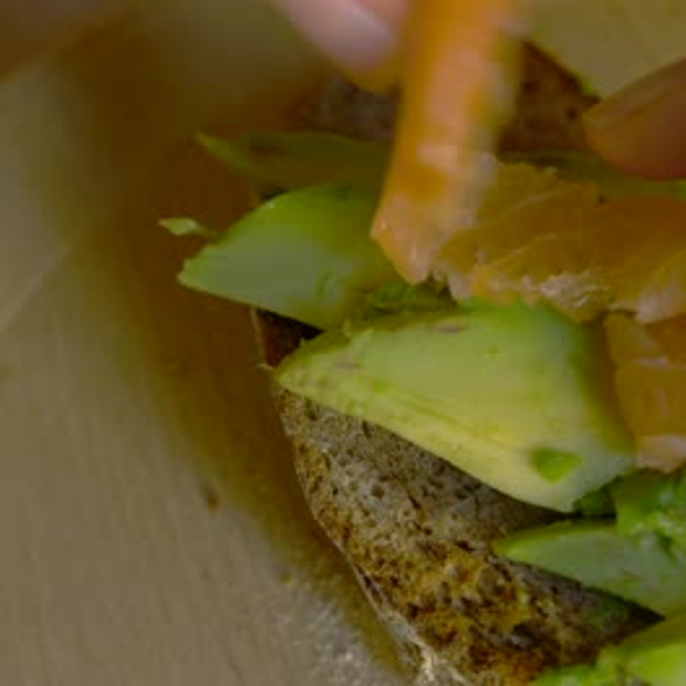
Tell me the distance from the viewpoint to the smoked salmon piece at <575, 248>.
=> approx. 33.8 cm
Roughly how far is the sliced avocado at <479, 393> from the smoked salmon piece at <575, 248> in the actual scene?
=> approx. 2.3 cm
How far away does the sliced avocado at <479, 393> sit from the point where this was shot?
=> approx. 33.4 cm
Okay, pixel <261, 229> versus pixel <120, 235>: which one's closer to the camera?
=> pixel <261, 229>
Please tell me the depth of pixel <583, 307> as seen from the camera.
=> approx. 33.6 cm
